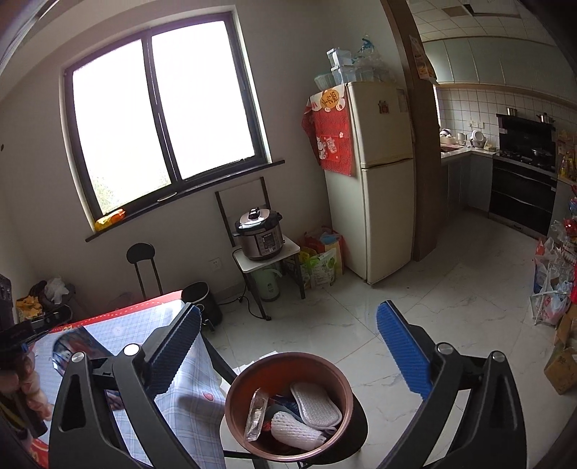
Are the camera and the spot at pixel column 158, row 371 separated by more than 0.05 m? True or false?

true

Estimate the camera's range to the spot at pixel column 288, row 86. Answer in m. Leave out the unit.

1.36

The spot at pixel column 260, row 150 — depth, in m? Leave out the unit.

1.61

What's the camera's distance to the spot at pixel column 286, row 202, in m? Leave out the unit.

1.68

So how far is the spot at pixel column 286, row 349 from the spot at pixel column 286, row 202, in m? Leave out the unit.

1.06

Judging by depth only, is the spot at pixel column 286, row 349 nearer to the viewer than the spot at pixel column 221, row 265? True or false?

true

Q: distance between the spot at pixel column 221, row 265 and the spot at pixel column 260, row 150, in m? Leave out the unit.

0.93

